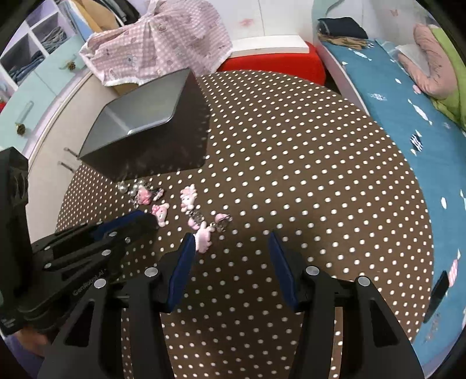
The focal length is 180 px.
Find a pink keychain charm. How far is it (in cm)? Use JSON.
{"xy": [188, 196], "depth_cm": 16.6}
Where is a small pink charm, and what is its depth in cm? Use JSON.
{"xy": [159, 211], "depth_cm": 16.7}
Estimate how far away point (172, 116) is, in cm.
12.3
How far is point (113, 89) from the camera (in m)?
0.762
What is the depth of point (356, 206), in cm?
12.9
